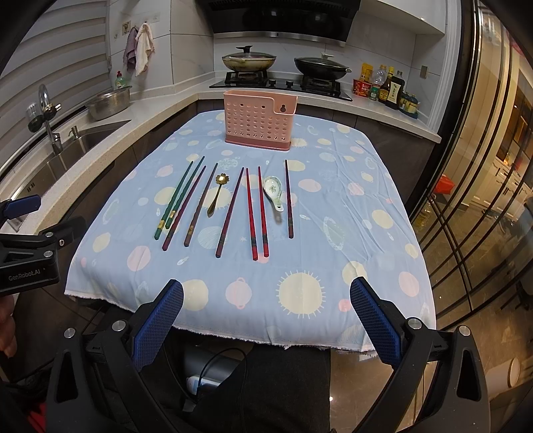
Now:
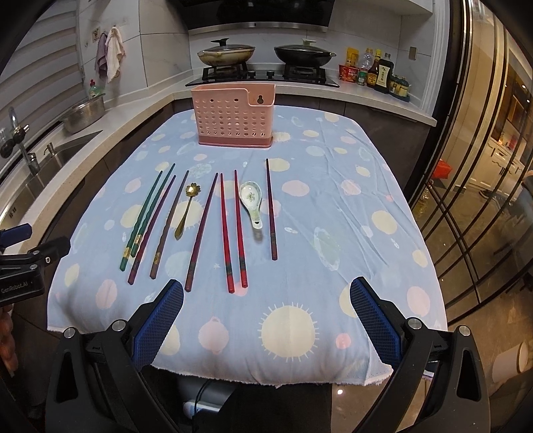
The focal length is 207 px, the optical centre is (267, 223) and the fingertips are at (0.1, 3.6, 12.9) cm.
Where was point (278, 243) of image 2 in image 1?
[294, 225]
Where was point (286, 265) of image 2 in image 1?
[301, 243]
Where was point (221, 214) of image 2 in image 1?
[247, 200]
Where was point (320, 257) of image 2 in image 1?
[328, 239]
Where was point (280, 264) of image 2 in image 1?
[295, 242]
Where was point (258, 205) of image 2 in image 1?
[278, 195]
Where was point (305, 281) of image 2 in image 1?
[315, 256]
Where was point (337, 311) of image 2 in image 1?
[340, 282]
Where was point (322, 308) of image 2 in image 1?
[328, 277]
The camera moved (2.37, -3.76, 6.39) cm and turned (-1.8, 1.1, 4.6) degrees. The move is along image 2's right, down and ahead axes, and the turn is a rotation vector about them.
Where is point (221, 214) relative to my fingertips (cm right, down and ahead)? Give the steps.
In image 1: (247, 200)
Lens distortion: small
Corrected for the turn = (247, 200) rotated by (1.8, -1.1, -4.6) degrees = (241, 195)
Shift in x = 241 - 221 = 20 px
Pixels from centre = 241 - 267 = -26 px
Depth = (focal length * move right - pixels from centre * move ahead) / shift = (207 * 2.37 - (-26) * 6.39) / 20 = (490.59 - (-166.14)) / 20 = 656.73 / 20 = 32.8 cm
Right of the camera ≈ -7.6 cm
Down from the camera ≈ -1.5 cm
Offset = (right, down, depth) - fingertips = (-7.6, -1.5, 32.8) - (0.1, 3.6, 12.9) = (-7.7, -5.1, 19.9) cm
If I closed now, would that point be between the fingertips? no
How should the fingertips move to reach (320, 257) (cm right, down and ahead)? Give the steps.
In image 1: (328, 239)
Lens distortion: small
Corrected for the turn = (328, 239) rotated by (1.8, -1.1, -4.6) degrees = (324, 228)
Shift in y = 228 - 257 = -29 px
Pixels from centre = 228 - 223 = 5 px
Depth = (focal length * move down - pixels from centre * move ahead) / shift = (207 * (-3.76) - 5 * 6.39) / (-29) = (-778.32 - 31.95) / (-29) = -810.27 / (-29) = 27.9 cm
Right of the camera ≈ 7.3 cm
Down from the camera ≈ 4.7 cm
Offset = (right, down, depth) - fingertips = (7.3, 4.7, 27.9) - (0.1, 3.6, 12.9) = (7.2, 1.1, 15.0) cm
If I closed now, would that point be between the fingertips? no
